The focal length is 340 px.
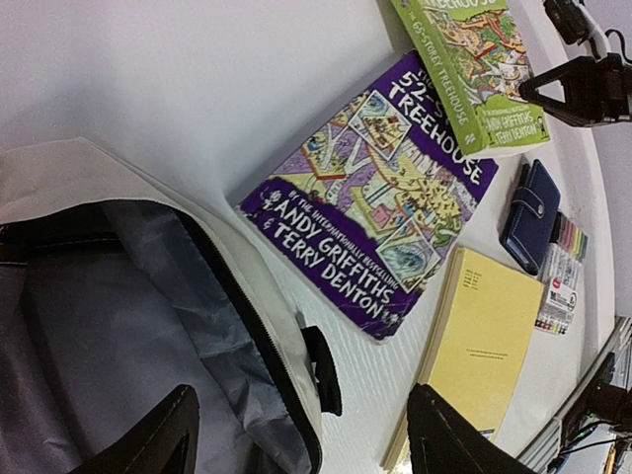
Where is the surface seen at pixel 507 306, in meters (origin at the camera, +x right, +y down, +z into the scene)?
(0.196, 0.075, 0.286)

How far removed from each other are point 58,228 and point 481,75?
33.1 cm

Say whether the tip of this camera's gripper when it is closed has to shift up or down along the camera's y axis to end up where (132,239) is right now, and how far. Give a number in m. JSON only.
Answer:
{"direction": "up", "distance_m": 0.047}

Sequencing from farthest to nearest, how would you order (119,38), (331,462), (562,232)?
(562,232) → (331,462) → (119,38)

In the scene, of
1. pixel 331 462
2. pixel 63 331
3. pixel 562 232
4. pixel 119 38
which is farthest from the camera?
pixel 562 232

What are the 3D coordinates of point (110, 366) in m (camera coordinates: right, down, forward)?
(-0.118, 0.081, 0.166)

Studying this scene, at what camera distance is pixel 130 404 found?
0.167m

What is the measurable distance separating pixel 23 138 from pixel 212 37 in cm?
15.0

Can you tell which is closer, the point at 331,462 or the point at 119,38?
the point at 119,38

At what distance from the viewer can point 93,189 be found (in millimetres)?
142

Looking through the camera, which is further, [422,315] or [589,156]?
[589,156]

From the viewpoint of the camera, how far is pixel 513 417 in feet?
1.053

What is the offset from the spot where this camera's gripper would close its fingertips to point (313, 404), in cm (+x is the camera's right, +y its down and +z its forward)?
(0.3, 5.9, 10.2)

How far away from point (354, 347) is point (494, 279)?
0.150 meters

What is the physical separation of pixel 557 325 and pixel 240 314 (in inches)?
15.36

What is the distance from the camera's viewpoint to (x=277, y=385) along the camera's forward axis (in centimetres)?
18.6

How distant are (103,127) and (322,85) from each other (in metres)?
0.157

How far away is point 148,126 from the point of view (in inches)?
7.57

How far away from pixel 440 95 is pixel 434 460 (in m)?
0.249

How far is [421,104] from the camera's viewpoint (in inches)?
9.35

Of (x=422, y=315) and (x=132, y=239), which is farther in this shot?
(x=422, y=315)

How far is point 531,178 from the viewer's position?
29.9cm

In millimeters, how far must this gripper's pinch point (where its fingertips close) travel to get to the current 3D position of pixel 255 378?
102

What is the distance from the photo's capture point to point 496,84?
9.75 inches

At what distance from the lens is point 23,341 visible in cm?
14.6

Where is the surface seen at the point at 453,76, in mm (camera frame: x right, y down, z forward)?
(117, -124, 234)

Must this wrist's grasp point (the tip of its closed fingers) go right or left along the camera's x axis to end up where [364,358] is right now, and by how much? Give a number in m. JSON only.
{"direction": "right", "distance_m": 0.044}
